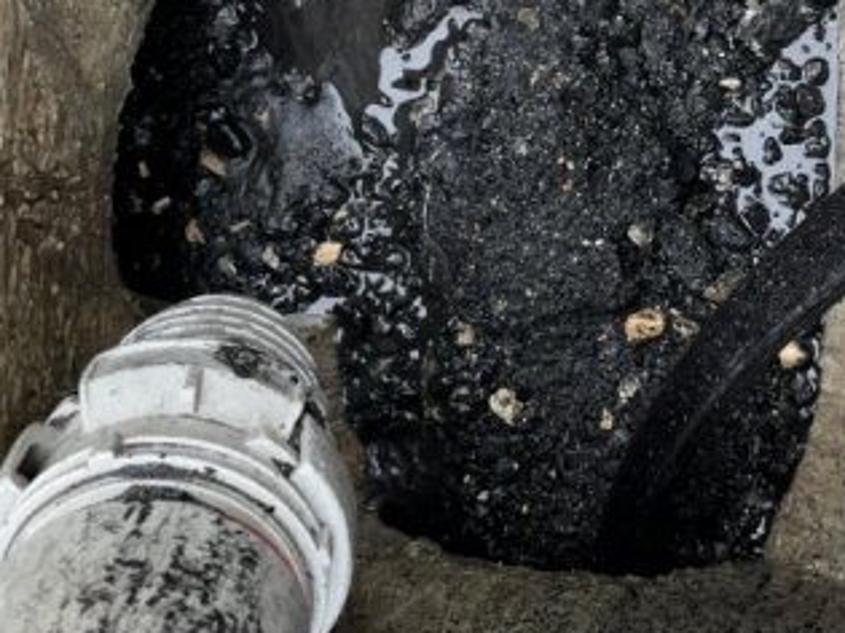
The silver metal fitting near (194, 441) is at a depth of 59 centimetres.
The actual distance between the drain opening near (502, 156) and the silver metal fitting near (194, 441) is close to 27 centimetres.
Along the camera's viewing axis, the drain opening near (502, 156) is 84 centimetres out.
